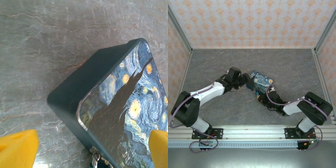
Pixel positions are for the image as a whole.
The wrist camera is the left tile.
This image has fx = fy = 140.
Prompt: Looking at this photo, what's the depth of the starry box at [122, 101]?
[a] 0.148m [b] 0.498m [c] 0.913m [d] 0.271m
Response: a

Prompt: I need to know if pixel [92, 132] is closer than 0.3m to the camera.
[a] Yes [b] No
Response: a

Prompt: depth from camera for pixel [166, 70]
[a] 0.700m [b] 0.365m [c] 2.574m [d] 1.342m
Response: b

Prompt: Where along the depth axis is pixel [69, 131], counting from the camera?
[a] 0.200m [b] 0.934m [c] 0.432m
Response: a

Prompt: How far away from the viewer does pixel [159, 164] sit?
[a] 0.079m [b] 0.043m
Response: a

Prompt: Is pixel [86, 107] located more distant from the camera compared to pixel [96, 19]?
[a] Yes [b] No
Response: b

